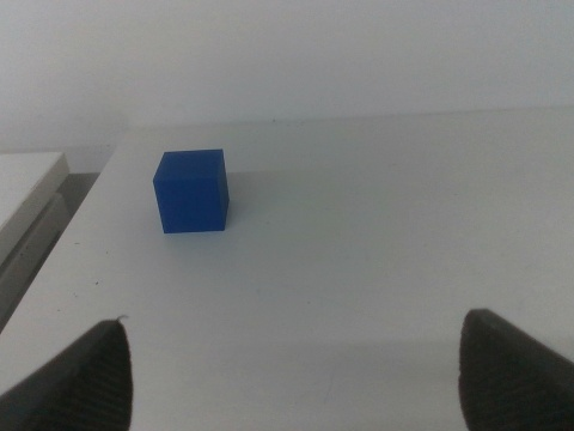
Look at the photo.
Q: How far to go forward till I'm level with the blue cube at (190, 174)? A rough figure will do.
A: Along the gripper's pointing direction, the blue cube at (190, 174) lies ahead of the fingertips by 295 mm.
Q: Operator check: the blue cube at (190, 174) left or right of TCP?
A: The side of the gripper that the blue cube at (190, 174) is on is the left.
